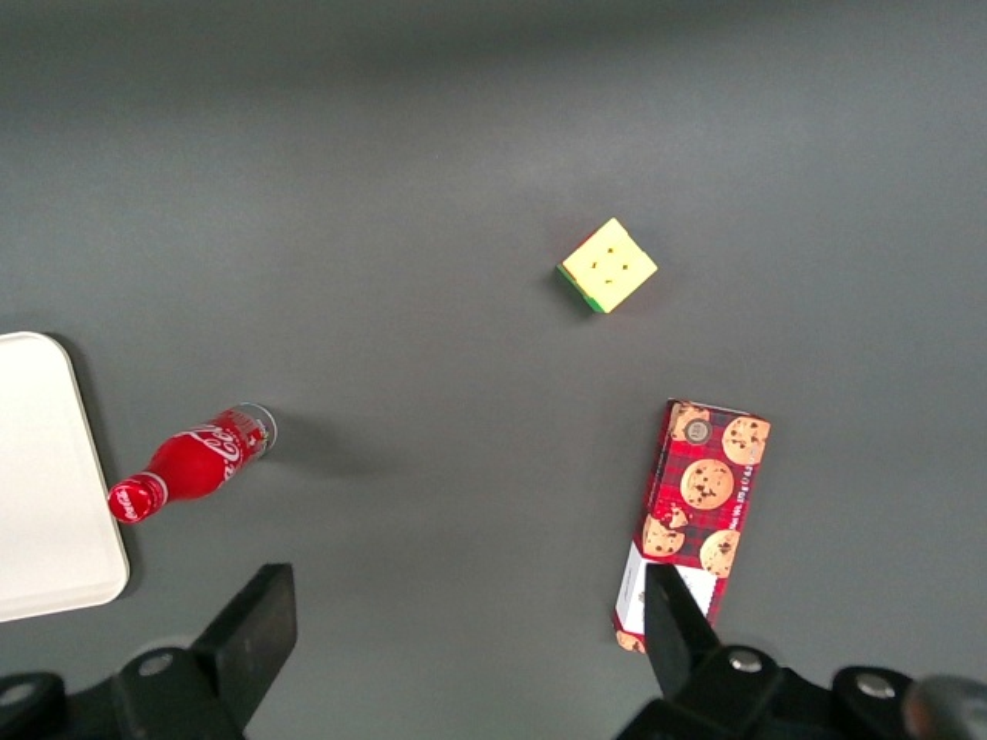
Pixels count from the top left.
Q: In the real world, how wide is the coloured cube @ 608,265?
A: Just about 6.2 cm.
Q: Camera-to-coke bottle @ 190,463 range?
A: I'd say 43.4 cm.
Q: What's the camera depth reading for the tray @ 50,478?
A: Its depth is about 55.8 cm.
